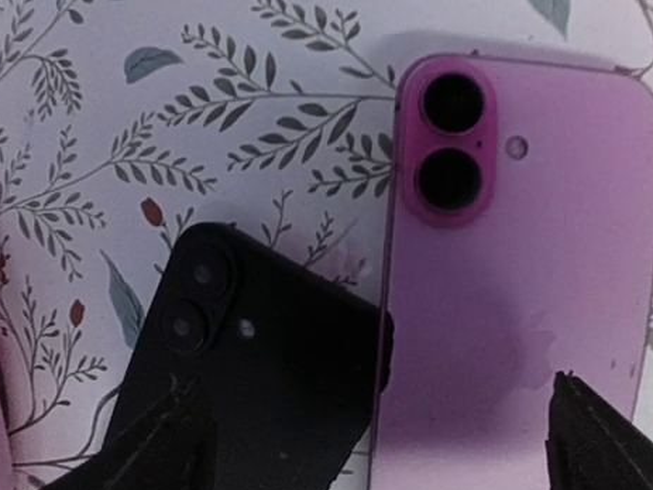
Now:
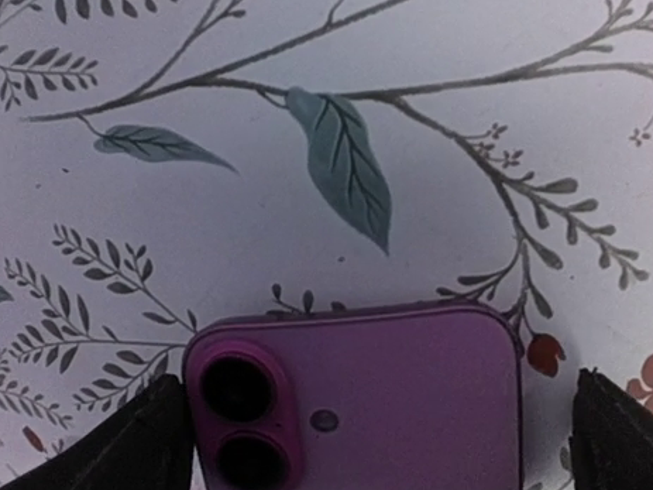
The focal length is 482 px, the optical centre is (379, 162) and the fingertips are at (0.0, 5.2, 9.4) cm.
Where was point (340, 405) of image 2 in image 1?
[532, 136]
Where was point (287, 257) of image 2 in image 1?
[487, 30]
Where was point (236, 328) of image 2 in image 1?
[458, 54]
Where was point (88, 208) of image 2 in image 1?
out of view
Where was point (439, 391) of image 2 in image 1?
[607, 138]
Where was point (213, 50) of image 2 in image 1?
out of view
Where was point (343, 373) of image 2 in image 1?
[538, 109]
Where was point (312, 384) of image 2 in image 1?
[513, 112]
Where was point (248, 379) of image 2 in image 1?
[466, 95]
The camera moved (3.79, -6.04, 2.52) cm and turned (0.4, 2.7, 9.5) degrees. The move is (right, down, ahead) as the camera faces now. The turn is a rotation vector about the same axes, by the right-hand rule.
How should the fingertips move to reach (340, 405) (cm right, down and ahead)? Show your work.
Match in image 1: (532, 136)
Lens distortion: too large to triangulate
Depth by eye ≈ 9.0 cm
Right of the camera ≈ -0.8 cm
Down from the camera ≈ 5.0 cm
From the fingertips = (right, down, depth) − fingertips = (-0.8, 5.0, 9.0) − (0.0, 5.2, 9.4) = (-0.8, -0.2, -0.4) cm
If I closed now, would that point be between the fingertips? yes
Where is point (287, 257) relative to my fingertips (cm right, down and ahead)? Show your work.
Match in image 1: (487, 30)
Lens distortion: small
With the camera's turn undone = (487, 30) rotated by (-0.4, -2.7, -9.5) degrees = (441, 21)
Shift in y = 21 − 257 = -236 px
Pixels from centre = 21 − 162 = -141 px
Depth = (focal length × move down − pixels from centre × move ahead) / shift = (482 × (-6.04) − (-141) × 2.52) / (-236) = (-2911.28 − (-355.32)) / (-236) = -2555.96 / (-236) = 10.8 cm
Right of the camera = (x − centre x) × depth / focal length = (287 − 379) × 10.8 / 482 = -2.1 cm
Down from the camera = (y − centre y) × depth / focal length = (257 − 162) × 10.8 / 482 = 2.1 cm
From the fingertips = (right, down, depth) − fingertips = (-2.1, 2.1, 10.8) − (0.0, 5.2, 9.4) = (-2.1, -3.1, 1.4) cm
If I closed now, would that point be between the fingertips? no
